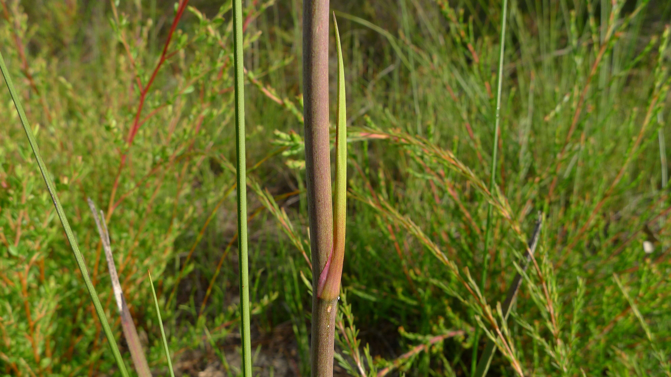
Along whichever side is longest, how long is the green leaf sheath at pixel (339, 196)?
0.085 m
